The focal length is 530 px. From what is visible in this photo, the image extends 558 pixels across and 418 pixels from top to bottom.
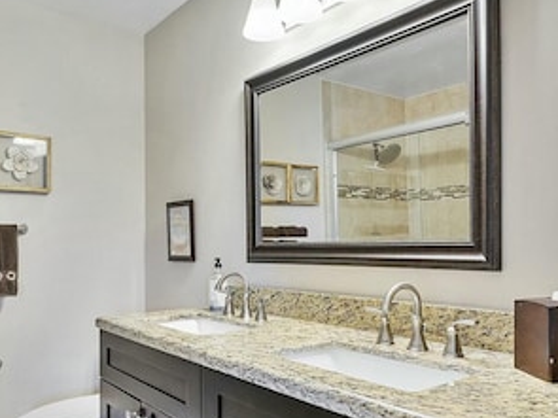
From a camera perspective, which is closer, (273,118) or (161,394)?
(161,394)

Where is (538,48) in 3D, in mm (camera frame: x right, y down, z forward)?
(631, -387, 1334)

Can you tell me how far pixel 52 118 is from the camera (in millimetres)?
2739

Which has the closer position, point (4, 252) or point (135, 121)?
point (4, 252)

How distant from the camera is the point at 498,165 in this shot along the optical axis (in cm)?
140

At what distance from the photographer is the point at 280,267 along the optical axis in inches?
83.7

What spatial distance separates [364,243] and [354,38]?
2.23 ft

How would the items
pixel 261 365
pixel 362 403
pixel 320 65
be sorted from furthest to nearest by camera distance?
pixel 320 65
pixel 261 365
pixel 362 403

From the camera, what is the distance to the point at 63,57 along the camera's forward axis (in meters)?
2.80

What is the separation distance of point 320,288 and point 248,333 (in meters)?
0.38

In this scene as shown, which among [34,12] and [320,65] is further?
[34,12]

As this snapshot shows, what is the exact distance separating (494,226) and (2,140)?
226 cm

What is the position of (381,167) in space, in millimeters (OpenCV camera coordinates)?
(329, -129, 1735)

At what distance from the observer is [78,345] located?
2747mm

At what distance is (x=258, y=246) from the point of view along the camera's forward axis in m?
2.20

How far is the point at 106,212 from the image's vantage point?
2.90m

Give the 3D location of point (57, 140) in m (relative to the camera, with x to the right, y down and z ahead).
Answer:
(-1.14, -0.34, 2.75)

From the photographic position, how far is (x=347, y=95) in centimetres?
188

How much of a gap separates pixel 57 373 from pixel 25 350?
0.68 ft

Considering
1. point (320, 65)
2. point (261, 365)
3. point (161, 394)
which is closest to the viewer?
point (261, 365)

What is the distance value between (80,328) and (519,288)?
2225 millimetres

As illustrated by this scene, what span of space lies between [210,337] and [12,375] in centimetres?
150

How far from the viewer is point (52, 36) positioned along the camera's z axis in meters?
2.76
